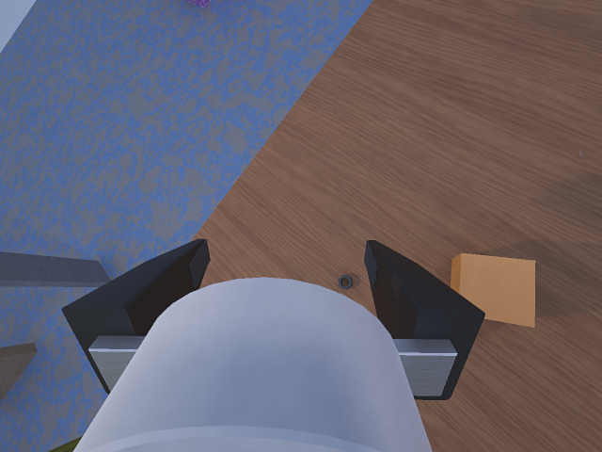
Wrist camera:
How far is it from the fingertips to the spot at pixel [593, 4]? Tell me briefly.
I estimate 0.370 m.
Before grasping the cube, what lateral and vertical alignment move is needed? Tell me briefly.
0.149 m to the right and 0.046 m down.
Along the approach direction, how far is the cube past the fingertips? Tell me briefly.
Around 0.025 m forward.
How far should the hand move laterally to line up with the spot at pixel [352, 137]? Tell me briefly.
My estimate is 0.064 m to the right.
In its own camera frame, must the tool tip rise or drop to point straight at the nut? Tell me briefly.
It's down.
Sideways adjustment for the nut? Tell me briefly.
0.047 m to the right or so.
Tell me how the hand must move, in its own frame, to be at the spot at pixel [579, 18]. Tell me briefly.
It's 0.266 m to the right, 0.138 m up and 0.189 m forward.
